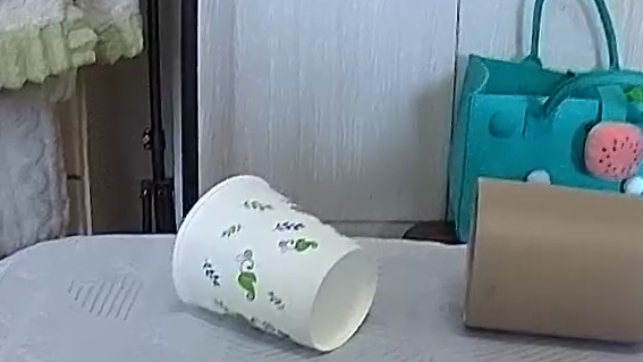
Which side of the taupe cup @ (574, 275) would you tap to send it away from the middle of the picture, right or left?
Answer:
left
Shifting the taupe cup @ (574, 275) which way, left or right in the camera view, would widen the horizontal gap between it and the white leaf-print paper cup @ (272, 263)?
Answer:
right
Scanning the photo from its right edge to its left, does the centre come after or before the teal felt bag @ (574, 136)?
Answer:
after
